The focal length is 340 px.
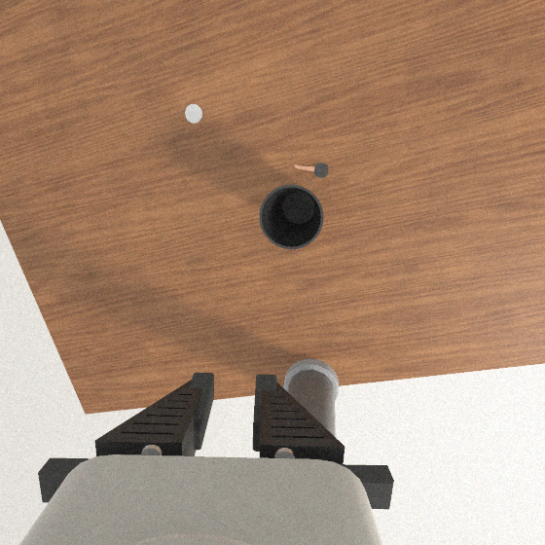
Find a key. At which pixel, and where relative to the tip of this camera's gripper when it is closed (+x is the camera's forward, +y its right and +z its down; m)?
[316,169], offset (0.337, 0.077, -0.188)

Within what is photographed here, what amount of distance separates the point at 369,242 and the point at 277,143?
0.628 ft

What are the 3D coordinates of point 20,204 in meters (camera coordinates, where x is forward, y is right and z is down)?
(0.564, -0.415, -0.112)

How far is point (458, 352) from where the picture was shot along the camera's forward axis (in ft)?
1.713

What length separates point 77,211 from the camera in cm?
55.2

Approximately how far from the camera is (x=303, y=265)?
0.520 meters

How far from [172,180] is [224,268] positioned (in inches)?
6.02

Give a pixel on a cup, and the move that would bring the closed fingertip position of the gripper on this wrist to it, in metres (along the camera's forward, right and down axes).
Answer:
(291, 217), offset (0.360, 0.043, -0.126)

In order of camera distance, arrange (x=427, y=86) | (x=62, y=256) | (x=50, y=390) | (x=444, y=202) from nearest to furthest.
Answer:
1. (x=427, y=86)
2. (x=444, y=202)
3. (x=62, y=256)
4. (x=50, y=390)

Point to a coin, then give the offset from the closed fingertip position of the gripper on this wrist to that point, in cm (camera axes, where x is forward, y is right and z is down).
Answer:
[194,113], offset (34.1, -9.5, -26.9)

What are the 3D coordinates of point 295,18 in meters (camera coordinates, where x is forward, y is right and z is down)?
(0.429, 0.029, -0.320)

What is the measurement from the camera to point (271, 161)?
0.483m

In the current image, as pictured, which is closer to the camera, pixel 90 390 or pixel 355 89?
pixel 355 89

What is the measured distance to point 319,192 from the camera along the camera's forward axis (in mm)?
485

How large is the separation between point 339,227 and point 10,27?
0.548 m

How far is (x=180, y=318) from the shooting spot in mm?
580

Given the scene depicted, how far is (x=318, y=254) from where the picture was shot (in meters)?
0.512

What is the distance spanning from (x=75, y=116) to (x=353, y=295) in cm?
49.5

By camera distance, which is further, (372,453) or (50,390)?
(50,390)

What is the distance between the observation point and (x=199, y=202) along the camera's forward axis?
0.517m
